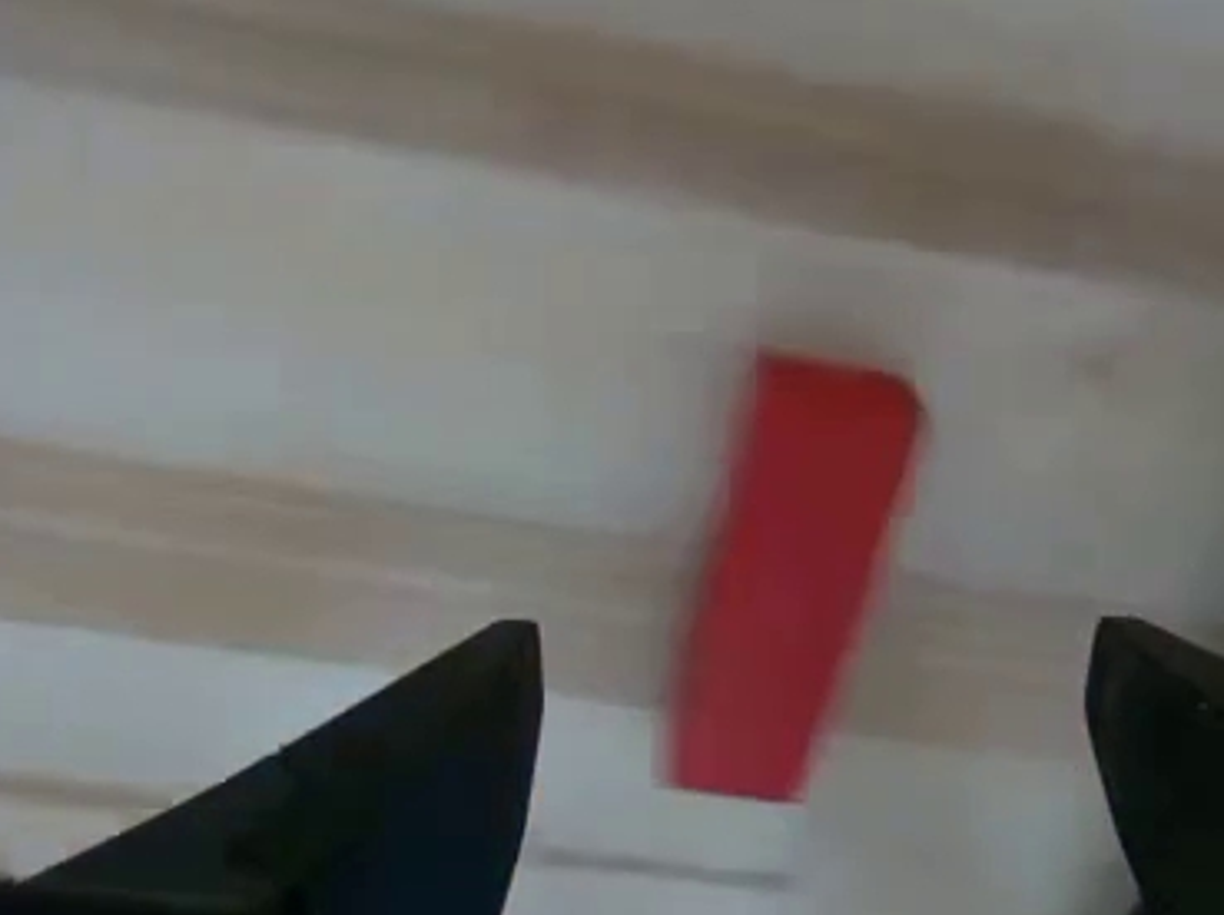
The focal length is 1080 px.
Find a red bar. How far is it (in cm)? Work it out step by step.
Position in the image: (794, 575)
Edges: (702, 557), (869, 601)
Size in the image = √((869 − 702)² + (601 − 557)²) = 173 px
True size ≈ 2.8 cm
Distance = focal length × true size / size in the image = 1080 × 2.8 / 173 = 17.5 cm
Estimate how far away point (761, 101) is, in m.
0.145
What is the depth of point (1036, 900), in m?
0.228
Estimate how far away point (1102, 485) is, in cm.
17.6
